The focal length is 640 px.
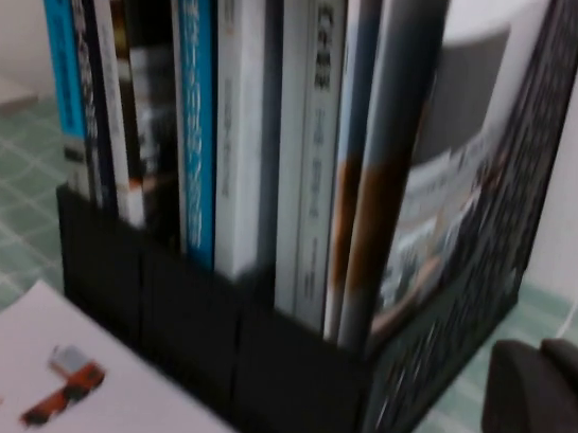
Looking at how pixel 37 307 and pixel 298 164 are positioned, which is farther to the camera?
pixel 37 307

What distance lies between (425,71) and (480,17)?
0.03 meters

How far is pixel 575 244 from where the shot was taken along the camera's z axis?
0.49 metres

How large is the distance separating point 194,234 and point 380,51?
0.534 feet

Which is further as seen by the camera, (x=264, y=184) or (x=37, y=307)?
(x=37, y=307)

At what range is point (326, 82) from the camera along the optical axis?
0.29 metres

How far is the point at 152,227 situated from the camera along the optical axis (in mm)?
411

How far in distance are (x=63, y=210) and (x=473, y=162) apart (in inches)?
10.51

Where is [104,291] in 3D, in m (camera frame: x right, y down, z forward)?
(-0.124, 0.051, 0.429)

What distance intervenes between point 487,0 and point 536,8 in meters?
0.07

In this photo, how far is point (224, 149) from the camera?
0.34m

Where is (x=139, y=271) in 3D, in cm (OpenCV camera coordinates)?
(-9.2, 3.4, 39.4)

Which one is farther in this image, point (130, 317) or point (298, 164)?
point (130, 317)

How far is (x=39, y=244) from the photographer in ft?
1.71

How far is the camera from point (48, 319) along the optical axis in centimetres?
43.7

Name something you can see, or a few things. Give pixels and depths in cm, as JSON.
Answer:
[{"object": "holder", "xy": [200, 319], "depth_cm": 36.9}, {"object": "book", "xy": [443, 160], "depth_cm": 30.2}]

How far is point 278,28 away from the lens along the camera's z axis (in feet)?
1.03

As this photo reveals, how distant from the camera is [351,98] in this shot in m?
0.29
